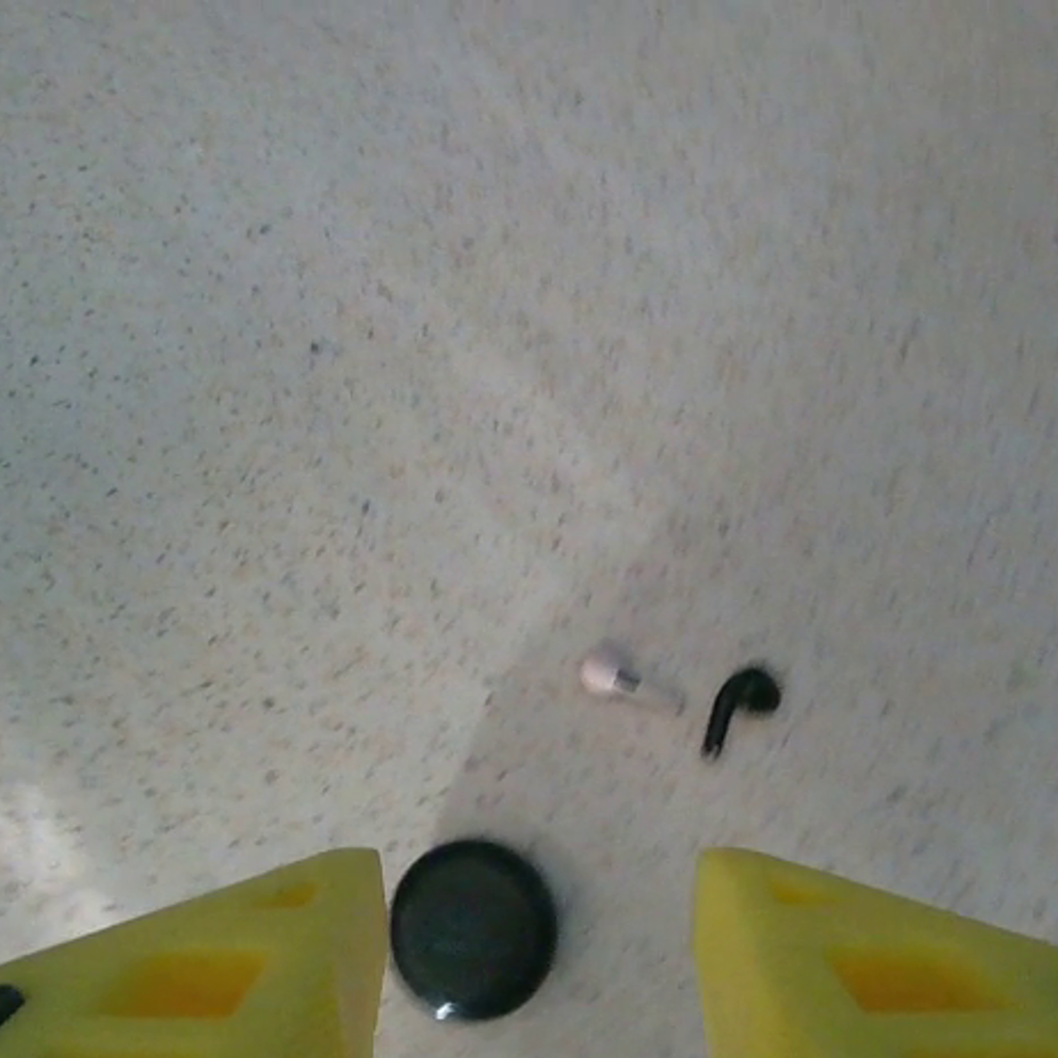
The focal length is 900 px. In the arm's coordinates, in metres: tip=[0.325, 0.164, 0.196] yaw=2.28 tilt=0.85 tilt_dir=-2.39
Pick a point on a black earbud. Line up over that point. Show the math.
Black earbud: pixel (736, 701)
Going straight down, the gripper lands at: (568, 912)
Error right in the image ≈ 0.054 m
Error up in the image ≈ 0.061 m
Image right, in the arm's axes = (cos(yaw), sin(yaw)) = (cos(2.28), sin(2.28)) = (-0.651, 0.759)
Image up, in the arm's axes = (-sin(yaw), cos(yaw)) = (-0.759, -0.651)
Move = error right × image right + error up × image up = 0.054 × (-0.651, 0.759) + 0.061 × (-0.759, -0.651) = (-0.081, 0.001) m
New position = tip + move = (0.325, 0.164) + (-0.081, 0.001) = (0.244, 0.165) m
Length of the move = √((-0.081)² + 0.001²) = 0.081 m
Lined up already (within 0.02 m)? 0.081 ≥ 0.02, so no
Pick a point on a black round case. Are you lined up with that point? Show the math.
Black round case: pixel (470, 926)
Going straight down, the gripper lands at: (568, 912)
Error right in the image ≈ -0.027 m
Error up in the image ≈ -0.003 m
Image right, in the arm's axes = (cos(yaw), sin(yaw)) = (cos(2.28), sin(2.28)) = (-0.651, 0.759)
Image up, in the arm's axes = (-sin(yaw), cos(yaw)) = (-0.759, -0.651)
Move = error right × image right + error up × image up = -0.027 × (-0.651, 0.759) + (-0.003) × (-0.759, -0.651) = (0.020, -0.019) m
New position = tip + move = (0.325, 0.164) + (0.020, -0.019) = (0.345, 0.145) m
Length of the move = √(0.020² + (-0.019)²) = 0.028 m
Lined up (within 0.02 m)? 0.028 ≥ 0.02, so no
